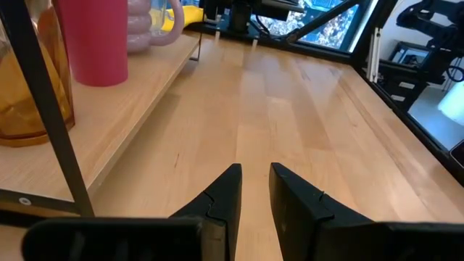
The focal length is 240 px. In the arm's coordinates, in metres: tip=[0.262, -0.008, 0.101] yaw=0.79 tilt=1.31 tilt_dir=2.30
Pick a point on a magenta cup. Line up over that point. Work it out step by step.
Magenta cup: at (94, 18)
Going straight down, the gripper lands: below the picture
Error right in the picture ≈ -0.155 m
Error up in the picture ≈ 0.181 m
Picture right, in the arm's axes = (cos(yaw), sin(yaw)) = (cos(0.79), sin(0.79)) = (0.704, 0.710)
Picture up, in the arm's axes = (-sin(yaw), cos(yaw)) = (-0.710, 0.704)
Move = error right · picture right + error up · picture up = -0.155 · (0.704, 0.710) + 0.181 · (-0.710, 0.704) = (-0.238, 0.017) m
Target = tip + move = (0.262, -0.008) + (-0.238, 0.017) = (0.024, 0.009) m
Length of the move = √((-0.238)² + 0.017²) = 0.239 m
Lined up already (within 0.02 m)? 0.239 ≥ 0.02, so no
